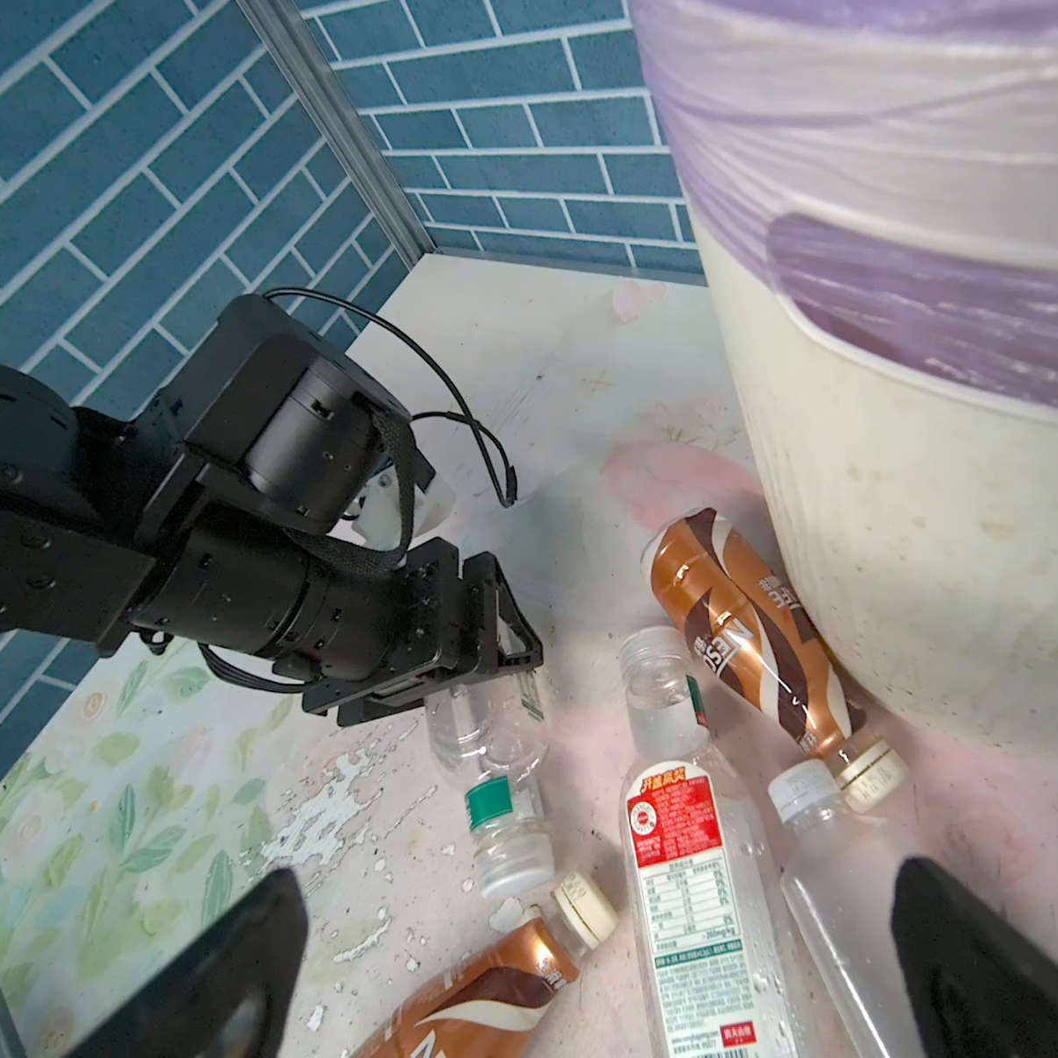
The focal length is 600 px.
### Teleop here, how wide is the red label at 674,813 so I can set the jaws? Measure in inches.
I'd say 1.6 inches.

### Based on this photo, what's the distance between the green label at 732,945 and the red label at 674,813? Measure in inches.
Estimated: 2.1 inches.

### Depth to the red label at 674,813, please. Measure in inches.
Approximately 10.7 inches.

